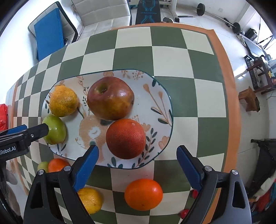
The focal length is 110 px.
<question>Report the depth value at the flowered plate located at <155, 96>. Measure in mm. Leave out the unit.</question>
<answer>161</answer>
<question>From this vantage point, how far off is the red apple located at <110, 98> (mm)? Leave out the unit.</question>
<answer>121</answer>
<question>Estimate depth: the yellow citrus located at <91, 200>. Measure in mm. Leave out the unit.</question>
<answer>134</answer>
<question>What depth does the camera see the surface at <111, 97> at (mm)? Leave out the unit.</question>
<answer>121</answer>
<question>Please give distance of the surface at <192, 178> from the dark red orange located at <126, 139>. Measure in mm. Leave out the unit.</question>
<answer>82</answer>
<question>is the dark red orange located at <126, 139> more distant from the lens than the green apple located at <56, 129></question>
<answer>no</answer>
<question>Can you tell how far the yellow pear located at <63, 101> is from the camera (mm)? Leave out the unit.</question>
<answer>140</answer>
